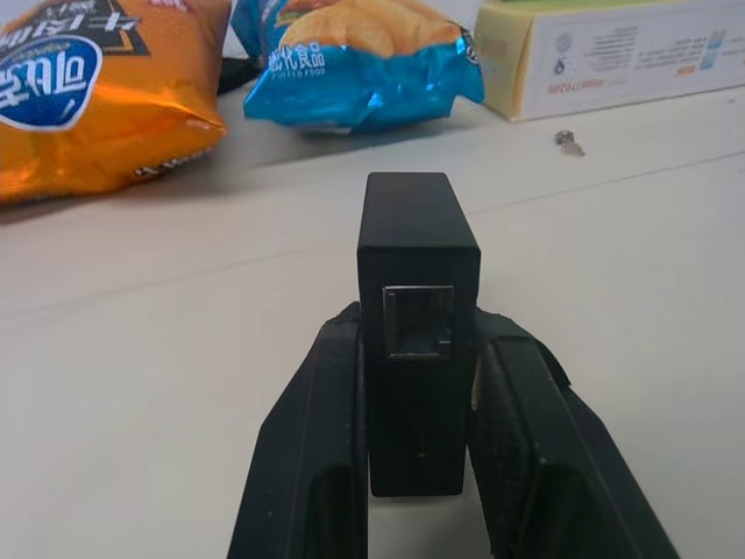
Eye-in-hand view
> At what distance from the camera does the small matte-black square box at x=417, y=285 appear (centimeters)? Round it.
8 centimeters
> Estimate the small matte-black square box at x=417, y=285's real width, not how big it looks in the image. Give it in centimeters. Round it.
2 centimeters
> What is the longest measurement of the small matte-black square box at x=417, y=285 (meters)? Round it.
0.07 meters
